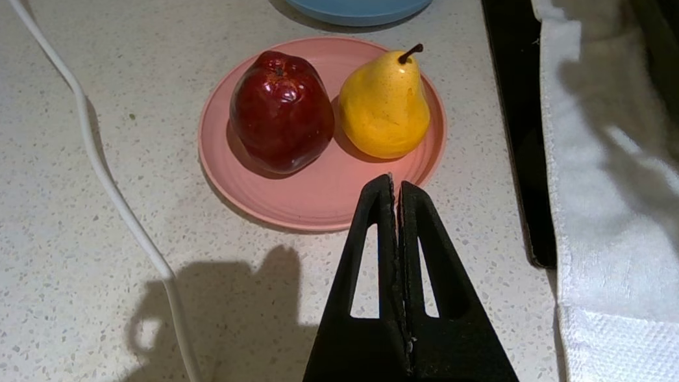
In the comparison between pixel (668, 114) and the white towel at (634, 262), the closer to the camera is the white towel at (634, 262).
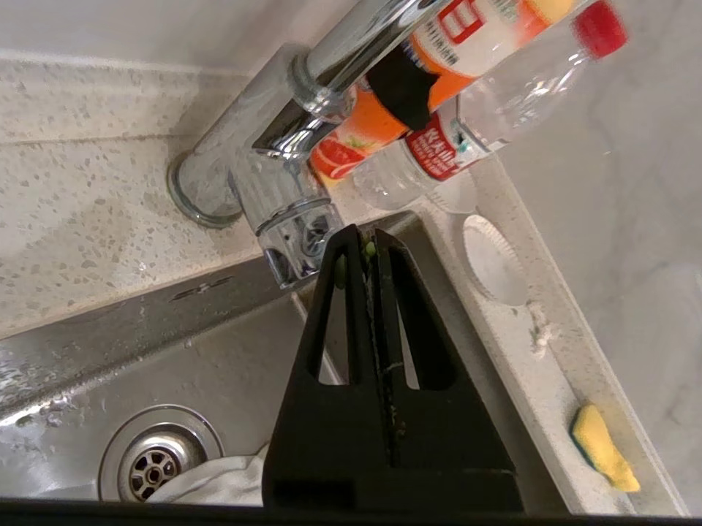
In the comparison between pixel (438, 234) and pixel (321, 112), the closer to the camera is pixel (321, 112).
